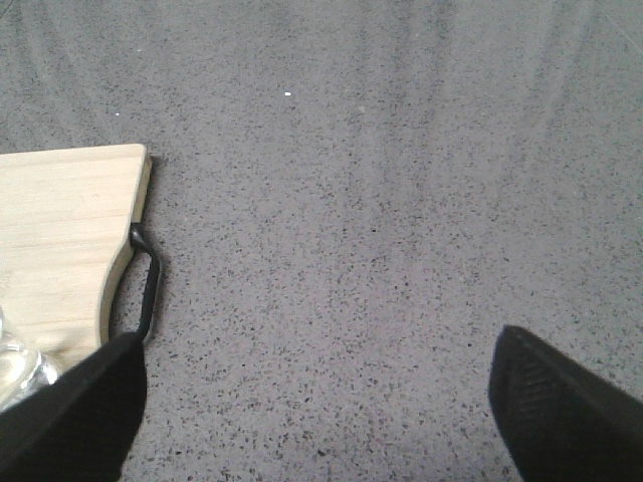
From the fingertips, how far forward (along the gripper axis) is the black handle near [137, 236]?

0.212 m

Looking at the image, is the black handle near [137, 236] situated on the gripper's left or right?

Left

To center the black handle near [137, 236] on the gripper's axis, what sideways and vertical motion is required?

Left 0.124 m, down 0.049 m

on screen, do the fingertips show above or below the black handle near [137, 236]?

Below

